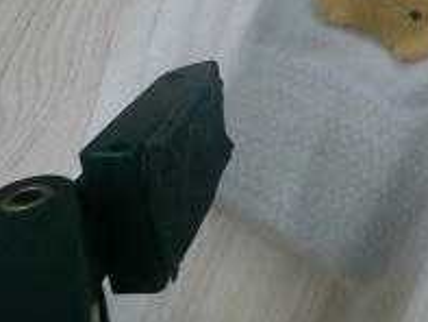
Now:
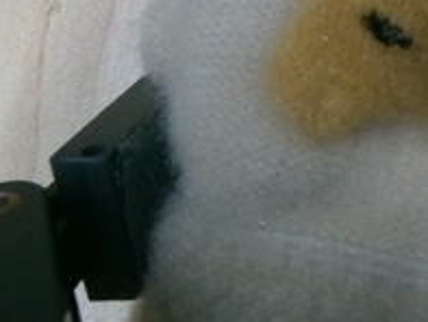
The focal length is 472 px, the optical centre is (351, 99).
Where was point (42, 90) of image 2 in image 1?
[199, 18]
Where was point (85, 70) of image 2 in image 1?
[223, 12]
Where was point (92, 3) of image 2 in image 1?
out of view
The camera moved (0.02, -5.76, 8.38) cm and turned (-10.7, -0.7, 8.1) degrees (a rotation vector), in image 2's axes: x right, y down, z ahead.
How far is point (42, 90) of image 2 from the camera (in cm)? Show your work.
Match in image 1: (199, 18)
Lens distortion: small
With the camera's turn undone = (199, 18) rotated by (10.7, 0.7, -8.1) degrees = (182, -53)
Disparity in y = -53 - 90 = -143 px
Pixels from centre = -53 - 99 = -152 px
Depth = (focal length · move down - pixels from centre · move ahead) / disparity = (472 · (-5.76) - (-152) · 8.38) / (-143) = (-2718.72 - (-1273.76)) / (-143) = -1444.96 / (-143) = 10.1 cm
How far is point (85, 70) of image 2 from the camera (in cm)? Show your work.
Match in image 1: (223, 12)
Lens distortion: small
With the camera's turn undone = (223, 12) rotated by (10.7, 0.7, -8.1) degrees = (205, -63)
Disparity in y = -63 - 70 = -133 px
Pixels from centre = -63 - 99 = -162 px
Depth = (focal length · move down - pixels from centre · move ahead) / disparity = (472 · (-5.76) - (-162) · 8.38) / (-133) = (-2718.72 - (-1357.56)) / (-133) = -1361.16 / (-133) = 10.2 cm
